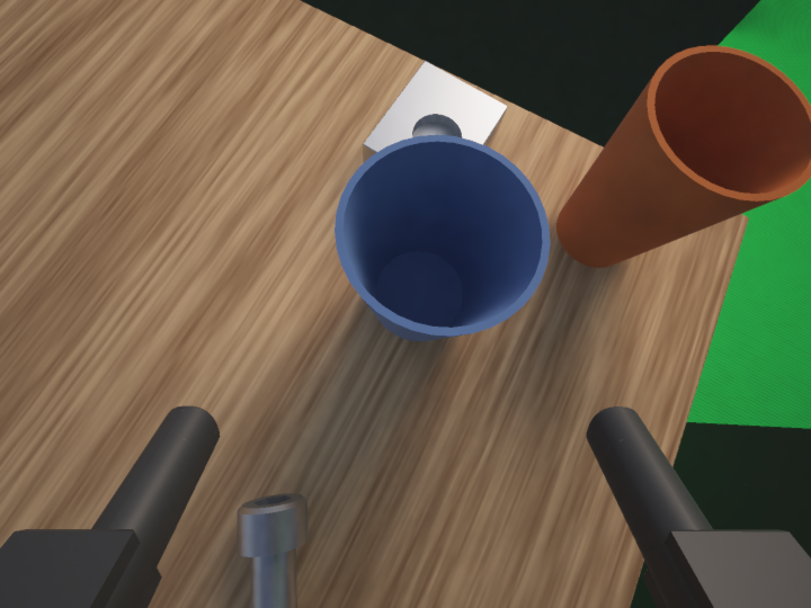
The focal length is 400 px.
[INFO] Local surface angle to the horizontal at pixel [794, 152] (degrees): 84
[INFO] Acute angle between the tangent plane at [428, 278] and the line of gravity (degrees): 90
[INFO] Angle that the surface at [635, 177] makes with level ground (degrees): 84
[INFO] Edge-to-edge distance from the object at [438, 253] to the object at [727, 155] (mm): 45
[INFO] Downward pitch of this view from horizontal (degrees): 75
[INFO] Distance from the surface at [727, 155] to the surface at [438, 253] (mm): 144
